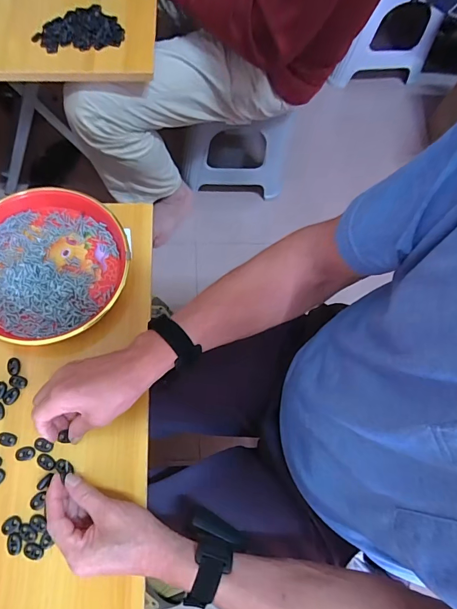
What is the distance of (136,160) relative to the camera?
795mm

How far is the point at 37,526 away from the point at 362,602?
324 millimetres

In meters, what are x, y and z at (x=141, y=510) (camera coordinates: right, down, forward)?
(-0.087, 0.205, 0.347)

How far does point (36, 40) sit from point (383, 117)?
3.223 feet

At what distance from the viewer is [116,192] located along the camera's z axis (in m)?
0.92

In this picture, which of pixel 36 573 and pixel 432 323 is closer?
pixel 432 323

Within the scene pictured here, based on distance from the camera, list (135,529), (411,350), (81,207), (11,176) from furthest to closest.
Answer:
(11,176) > (81,207) > (135,529) > (411,350)

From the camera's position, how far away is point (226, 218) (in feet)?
3.91

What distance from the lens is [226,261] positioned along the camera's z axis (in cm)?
110.9

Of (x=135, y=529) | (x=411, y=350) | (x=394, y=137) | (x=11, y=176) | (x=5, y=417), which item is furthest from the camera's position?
(x=394, y=137)

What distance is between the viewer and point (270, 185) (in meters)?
1.12

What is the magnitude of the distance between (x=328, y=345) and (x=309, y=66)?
22.32 inches

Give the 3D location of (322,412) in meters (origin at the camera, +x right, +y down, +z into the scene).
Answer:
(0.089, 0.108, 0.376)

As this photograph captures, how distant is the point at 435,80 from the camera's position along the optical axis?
47.78 inches

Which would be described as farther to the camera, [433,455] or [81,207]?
[81,207]

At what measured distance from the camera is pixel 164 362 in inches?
15.23

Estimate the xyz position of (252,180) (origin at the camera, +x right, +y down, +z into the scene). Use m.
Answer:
(0.052, -0.320, 1.084)

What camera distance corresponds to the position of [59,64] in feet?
2.09

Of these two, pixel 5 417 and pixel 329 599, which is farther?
pixel 5 417

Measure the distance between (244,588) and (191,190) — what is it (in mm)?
975

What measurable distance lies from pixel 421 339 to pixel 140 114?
0.64m

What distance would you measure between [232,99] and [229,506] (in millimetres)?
717

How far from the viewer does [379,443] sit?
30.8cm
